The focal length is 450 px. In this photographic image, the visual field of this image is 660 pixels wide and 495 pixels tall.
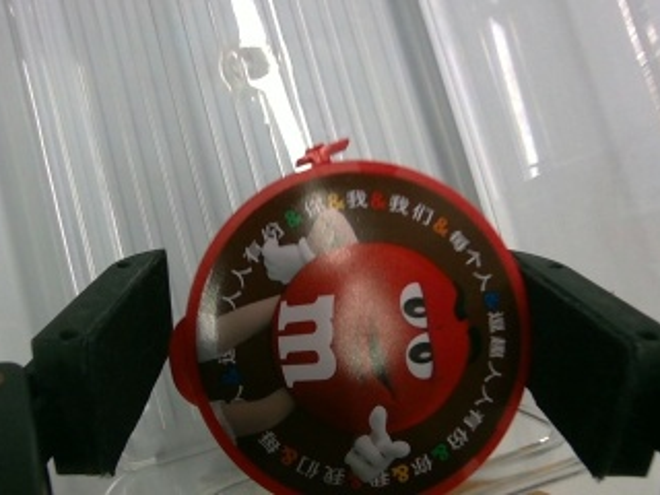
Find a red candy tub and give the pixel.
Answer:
(353,341)

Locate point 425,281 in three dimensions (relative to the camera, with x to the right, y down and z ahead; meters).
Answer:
(0.016, 0.006, 0.077)

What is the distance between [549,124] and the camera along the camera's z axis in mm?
181

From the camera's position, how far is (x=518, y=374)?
8.0 centimetres

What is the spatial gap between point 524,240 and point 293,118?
3.84 inches

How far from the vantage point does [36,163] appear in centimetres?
14.9

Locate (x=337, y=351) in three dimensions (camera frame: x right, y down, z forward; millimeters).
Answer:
(1, 17, 75)

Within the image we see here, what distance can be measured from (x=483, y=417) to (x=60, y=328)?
0.070 m

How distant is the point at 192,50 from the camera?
162 mm

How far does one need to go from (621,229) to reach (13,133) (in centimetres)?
22.9

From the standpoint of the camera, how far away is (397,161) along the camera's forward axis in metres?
0.169

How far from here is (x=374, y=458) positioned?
0.249 feet

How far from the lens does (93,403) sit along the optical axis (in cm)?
6.3

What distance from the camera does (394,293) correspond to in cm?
7.6

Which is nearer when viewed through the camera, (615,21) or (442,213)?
(442,213)

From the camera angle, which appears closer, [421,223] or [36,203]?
[421,223]

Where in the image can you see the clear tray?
(116, 155)

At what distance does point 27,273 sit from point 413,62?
160 millimetres

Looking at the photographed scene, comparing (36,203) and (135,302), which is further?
(36,203)
